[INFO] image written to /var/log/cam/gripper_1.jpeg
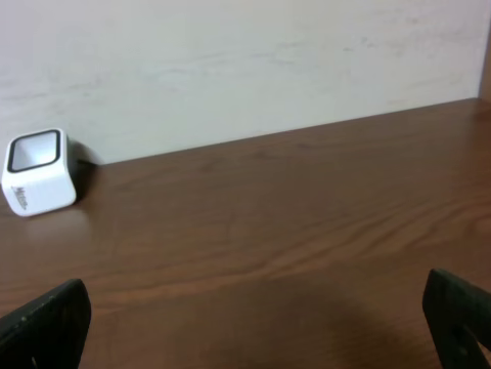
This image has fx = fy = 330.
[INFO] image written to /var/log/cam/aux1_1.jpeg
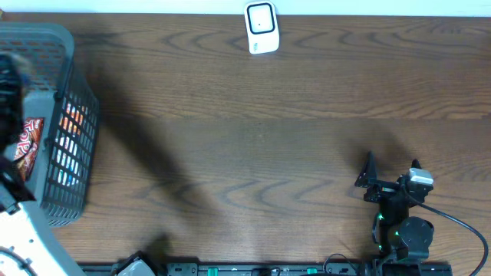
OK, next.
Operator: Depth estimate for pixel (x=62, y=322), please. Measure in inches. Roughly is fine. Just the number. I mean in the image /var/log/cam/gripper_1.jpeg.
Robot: 3
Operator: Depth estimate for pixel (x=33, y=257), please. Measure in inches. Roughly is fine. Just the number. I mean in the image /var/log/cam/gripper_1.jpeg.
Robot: 16
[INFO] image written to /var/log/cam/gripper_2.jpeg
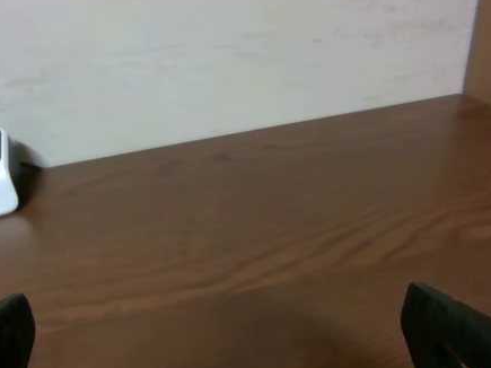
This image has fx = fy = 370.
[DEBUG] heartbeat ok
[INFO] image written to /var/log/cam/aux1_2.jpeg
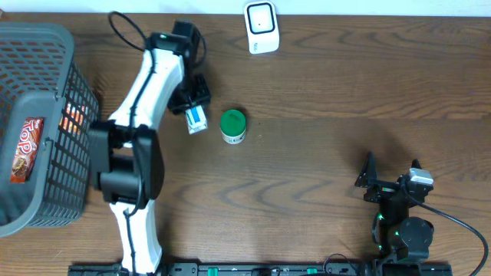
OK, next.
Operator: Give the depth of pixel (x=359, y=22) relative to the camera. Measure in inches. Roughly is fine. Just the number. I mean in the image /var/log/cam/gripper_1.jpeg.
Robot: 21
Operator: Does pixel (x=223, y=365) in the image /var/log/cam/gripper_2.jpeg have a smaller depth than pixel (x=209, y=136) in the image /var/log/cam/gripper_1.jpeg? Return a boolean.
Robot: true
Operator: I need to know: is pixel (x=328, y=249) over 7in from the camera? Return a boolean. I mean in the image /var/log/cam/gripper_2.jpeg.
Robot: true
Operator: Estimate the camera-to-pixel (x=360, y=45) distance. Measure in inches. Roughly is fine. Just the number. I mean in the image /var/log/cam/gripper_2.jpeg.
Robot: 23
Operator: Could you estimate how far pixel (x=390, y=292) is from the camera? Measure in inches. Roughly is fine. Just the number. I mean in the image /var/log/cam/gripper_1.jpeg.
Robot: 11
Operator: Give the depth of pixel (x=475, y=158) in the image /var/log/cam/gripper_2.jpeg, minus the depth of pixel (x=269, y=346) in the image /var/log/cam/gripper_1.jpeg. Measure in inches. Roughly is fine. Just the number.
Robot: 9
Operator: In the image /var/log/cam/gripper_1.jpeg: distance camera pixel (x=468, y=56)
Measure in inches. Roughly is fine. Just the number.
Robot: 22
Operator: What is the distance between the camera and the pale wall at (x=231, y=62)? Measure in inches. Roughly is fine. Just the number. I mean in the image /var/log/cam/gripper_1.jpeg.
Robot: 21
